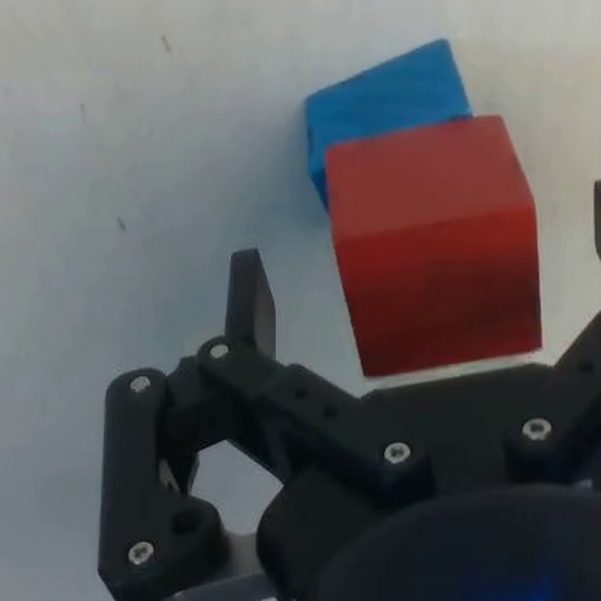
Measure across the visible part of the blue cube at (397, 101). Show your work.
True size ≈ 5.2 cm
Opposite edges: (307, 159), (455, 64)
Size in the image = √((455 − 307)² + (159 − 64)²) = 176 px
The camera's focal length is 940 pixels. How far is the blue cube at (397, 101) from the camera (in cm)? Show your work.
Depth = focal length × true size / size in the image = 940 × 5.2 / 176 = 27.8 cm
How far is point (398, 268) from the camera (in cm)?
23.1
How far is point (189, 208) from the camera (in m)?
0.333
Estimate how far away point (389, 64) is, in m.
0.296
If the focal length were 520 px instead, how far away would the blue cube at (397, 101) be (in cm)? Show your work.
Depth = focal length × true size / size in the image = 520 × 5.2 / 176 = 15.4 cm
